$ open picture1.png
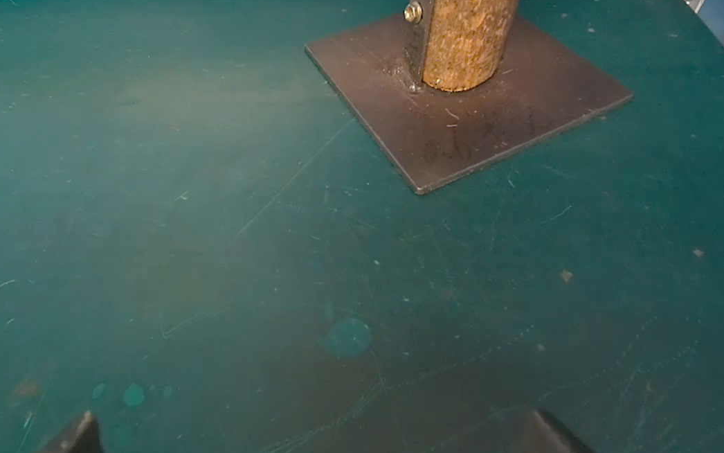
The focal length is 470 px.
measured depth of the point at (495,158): 26 cm
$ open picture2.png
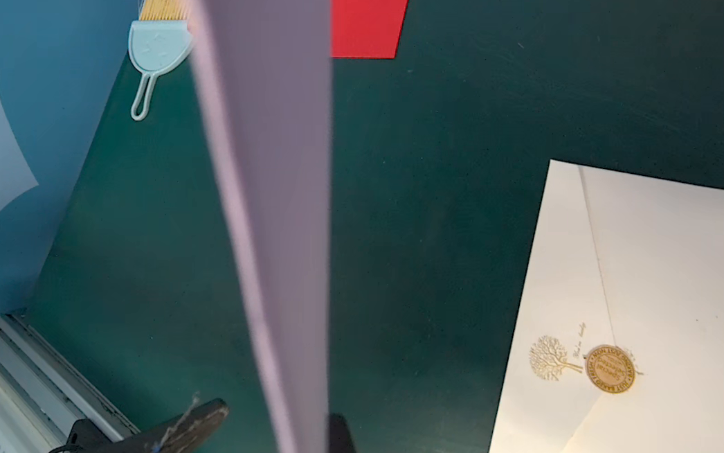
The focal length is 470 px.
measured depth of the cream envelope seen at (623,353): 31 cm
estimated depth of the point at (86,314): 50 cm
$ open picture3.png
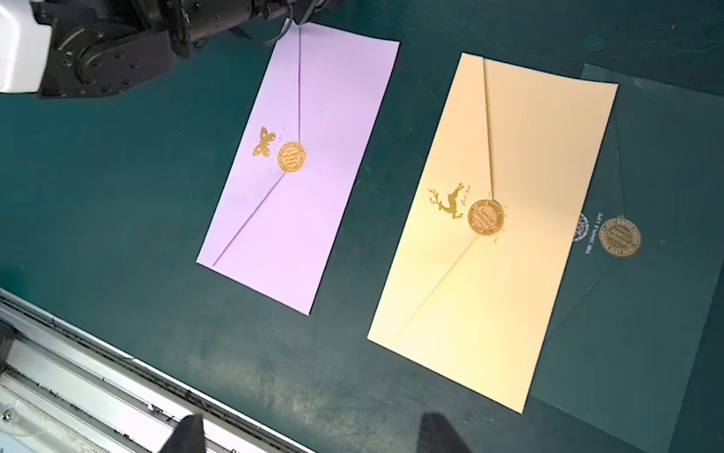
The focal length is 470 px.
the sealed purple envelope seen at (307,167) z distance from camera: 39 cm
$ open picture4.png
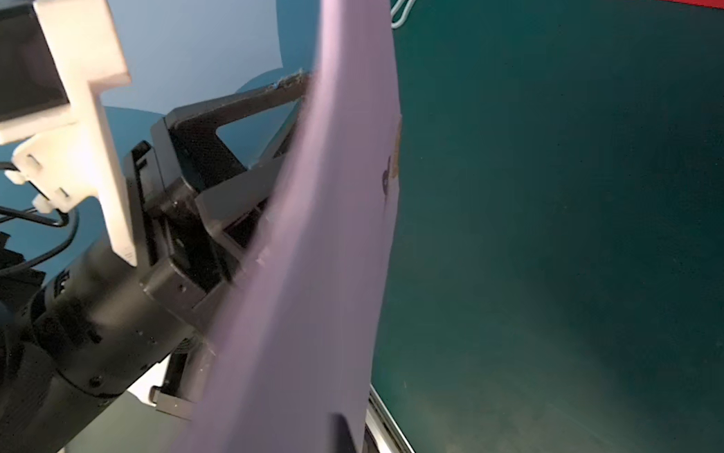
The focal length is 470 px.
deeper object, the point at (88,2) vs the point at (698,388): the point at (698,388)
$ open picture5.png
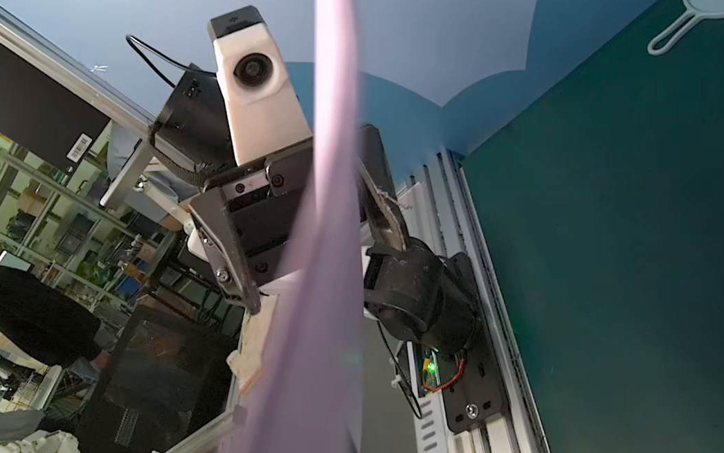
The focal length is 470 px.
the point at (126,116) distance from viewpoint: 68 cm
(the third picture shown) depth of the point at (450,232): 36 cm
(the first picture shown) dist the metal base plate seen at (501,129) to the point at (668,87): 12 cm
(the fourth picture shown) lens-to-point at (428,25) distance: 52 cm
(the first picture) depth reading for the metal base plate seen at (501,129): 27 cm
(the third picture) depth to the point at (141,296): 40 cm
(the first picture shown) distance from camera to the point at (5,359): 19 cm
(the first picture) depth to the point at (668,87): 31 cm
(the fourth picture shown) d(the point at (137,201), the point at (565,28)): 39 cm
